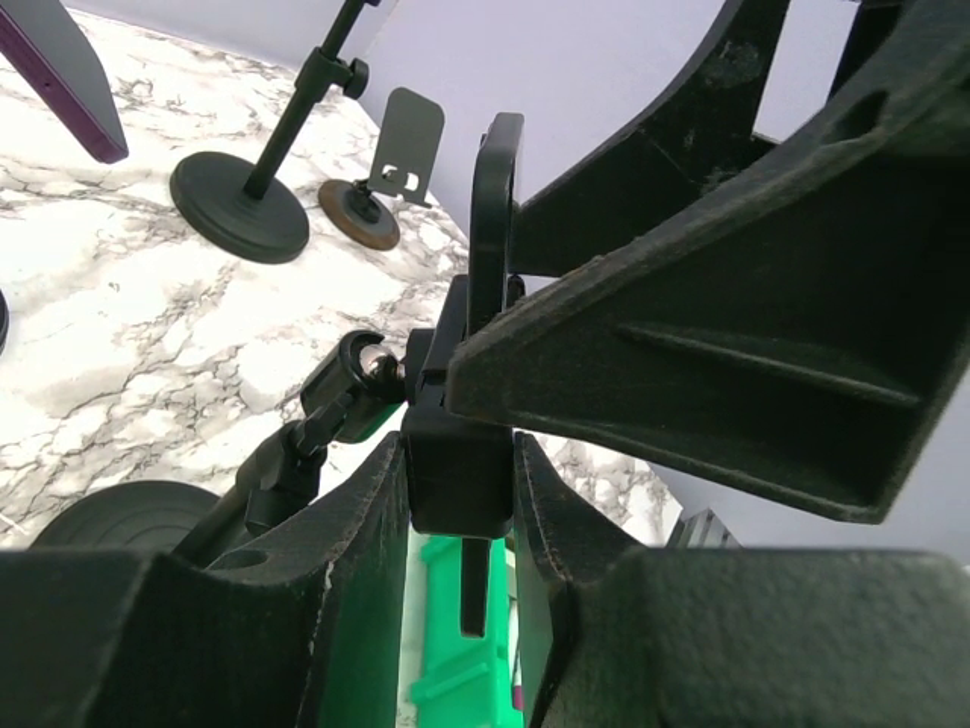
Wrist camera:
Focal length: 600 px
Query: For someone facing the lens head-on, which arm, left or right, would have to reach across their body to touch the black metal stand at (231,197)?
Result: left
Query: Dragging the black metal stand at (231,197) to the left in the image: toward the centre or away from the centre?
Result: away from the centre
